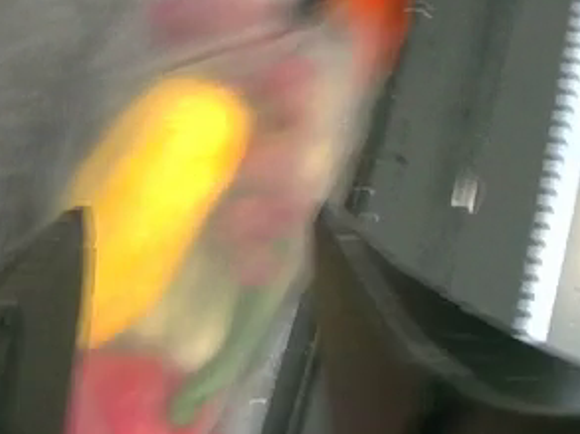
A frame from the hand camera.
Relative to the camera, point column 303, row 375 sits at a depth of 438mm.
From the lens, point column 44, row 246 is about 121mm away.
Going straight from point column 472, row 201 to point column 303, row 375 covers 142mm.
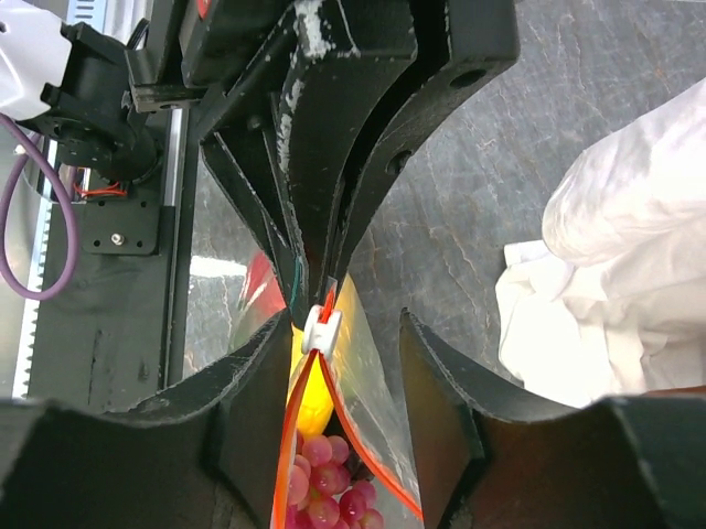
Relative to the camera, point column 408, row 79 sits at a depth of 91mm.
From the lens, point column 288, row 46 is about 81mm away.
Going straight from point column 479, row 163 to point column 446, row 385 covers 420mm.
